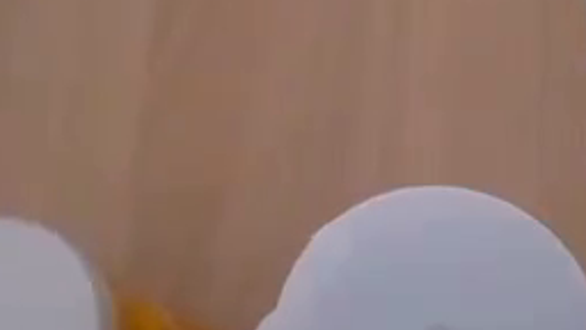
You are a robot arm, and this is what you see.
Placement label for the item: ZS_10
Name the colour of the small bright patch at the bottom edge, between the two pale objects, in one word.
Orange
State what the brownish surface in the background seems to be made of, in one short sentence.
It seems to be made of wood.
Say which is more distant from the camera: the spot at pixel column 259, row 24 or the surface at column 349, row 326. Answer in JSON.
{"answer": "spot at pixel column 259, row 24"}
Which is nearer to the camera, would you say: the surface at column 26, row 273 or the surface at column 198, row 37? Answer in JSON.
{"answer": "surface at column 26, row 273"}
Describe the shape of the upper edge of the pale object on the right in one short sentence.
It is rounded, like a dome.
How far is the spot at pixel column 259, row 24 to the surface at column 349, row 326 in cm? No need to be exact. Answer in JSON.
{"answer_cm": 13}
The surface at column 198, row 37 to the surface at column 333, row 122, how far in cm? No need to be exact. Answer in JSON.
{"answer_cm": 5}
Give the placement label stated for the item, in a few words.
ZS_10
